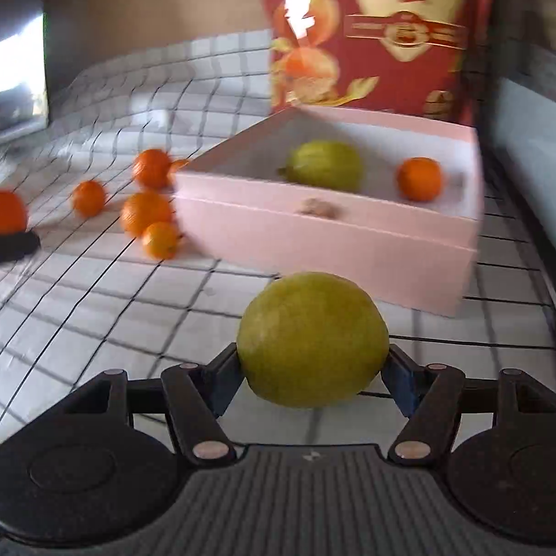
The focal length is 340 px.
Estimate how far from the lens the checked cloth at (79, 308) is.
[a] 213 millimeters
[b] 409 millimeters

[a]

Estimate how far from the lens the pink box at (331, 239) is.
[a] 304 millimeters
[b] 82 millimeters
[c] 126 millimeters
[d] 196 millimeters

[d]

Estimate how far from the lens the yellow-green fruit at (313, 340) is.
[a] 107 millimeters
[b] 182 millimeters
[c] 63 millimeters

[a]

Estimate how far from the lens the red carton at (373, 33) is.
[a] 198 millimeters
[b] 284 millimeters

[b]

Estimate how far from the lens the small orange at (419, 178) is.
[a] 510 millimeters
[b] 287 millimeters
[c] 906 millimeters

[b]

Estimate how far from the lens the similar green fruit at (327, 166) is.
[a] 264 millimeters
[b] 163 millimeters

[a]

